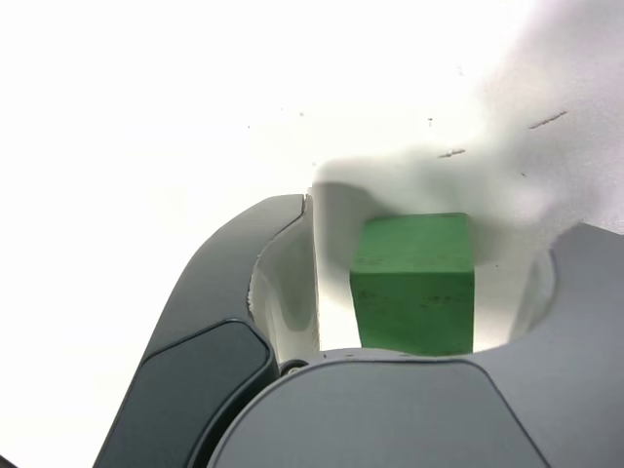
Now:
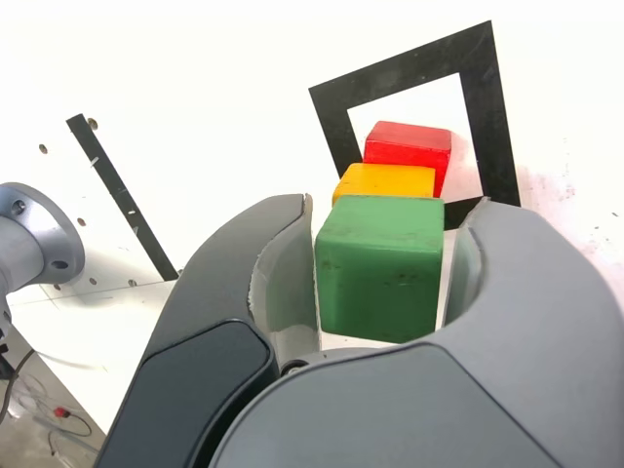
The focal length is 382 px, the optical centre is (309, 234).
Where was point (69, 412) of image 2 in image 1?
out of view
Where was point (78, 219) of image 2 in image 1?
out of view
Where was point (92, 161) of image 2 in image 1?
out of view
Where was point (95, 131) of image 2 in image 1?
out of view
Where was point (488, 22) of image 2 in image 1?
out of view
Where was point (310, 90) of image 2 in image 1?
out of view
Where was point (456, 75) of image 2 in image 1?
out of view
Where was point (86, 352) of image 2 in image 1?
out of view
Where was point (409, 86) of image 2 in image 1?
out of view
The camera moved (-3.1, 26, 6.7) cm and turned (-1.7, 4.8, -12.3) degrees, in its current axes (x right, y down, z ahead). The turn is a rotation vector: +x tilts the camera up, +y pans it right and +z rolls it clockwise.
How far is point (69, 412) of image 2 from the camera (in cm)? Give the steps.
Match in image 1: out of view, so can't triangulate
Depth by eye ≈ 243.4 cm
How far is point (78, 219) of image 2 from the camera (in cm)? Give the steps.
Match in image 1: out of view, so can't triangulate
Depth by eye ≈ 33.7 cm
